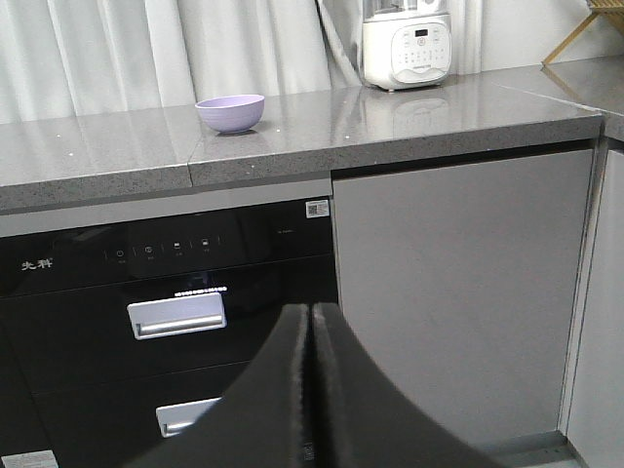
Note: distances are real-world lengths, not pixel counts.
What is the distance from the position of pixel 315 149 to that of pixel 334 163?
0.129 ft

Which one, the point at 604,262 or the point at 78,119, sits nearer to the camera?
the point at 604,262

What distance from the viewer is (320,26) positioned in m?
1.324

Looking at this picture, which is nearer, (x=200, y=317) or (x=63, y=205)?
(x=63, y=205)

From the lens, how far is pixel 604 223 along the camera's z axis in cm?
86.2

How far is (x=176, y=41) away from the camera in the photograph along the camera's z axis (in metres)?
1.284

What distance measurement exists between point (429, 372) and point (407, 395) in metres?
0.070

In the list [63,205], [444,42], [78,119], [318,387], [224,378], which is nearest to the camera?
[318,387]

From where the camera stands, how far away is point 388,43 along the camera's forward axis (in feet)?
3.780

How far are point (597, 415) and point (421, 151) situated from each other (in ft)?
2.109

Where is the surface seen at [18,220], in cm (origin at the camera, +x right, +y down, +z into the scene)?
(-47.2, 0.2, 78.4)

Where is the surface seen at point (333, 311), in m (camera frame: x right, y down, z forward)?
(0.005, 0.021, 0.112)

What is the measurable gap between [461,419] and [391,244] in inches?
18.60

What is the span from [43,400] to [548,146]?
1.031 meters

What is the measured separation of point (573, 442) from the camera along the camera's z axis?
3.463 feet

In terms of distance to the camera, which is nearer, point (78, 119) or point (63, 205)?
point (63, 205)

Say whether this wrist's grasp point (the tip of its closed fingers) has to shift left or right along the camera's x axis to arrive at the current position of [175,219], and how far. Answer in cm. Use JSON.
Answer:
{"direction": "left", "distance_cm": 22.9}

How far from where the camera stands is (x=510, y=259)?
2.996 ft

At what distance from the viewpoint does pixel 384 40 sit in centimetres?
116.0

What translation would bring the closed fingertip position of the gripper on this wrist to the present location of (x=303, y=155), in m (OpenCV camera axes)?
(-0.013, -0.133, 0.659)

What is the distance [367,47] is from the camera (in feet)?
4.109

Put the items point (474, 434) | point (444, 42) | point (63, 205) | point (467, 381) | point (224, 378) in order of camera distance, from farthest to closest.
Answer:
point (444, 42) > point (474, 434) > point (467, 381) > point (224, 378) > point (63, 205)

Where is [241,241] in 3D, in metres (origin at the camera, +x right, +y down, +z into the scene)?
(-0.123, 0.038, 0.846)

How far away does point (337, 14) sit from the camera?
133.0cm

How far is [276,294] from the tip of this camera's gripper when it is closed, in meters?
0.784

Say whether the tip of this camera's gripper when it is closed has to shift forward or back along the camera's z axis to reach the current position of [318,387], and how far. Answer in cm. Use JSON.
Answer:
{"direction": "back", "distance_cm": 2.5}

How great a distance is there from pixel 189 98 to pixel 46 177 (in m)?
0.645
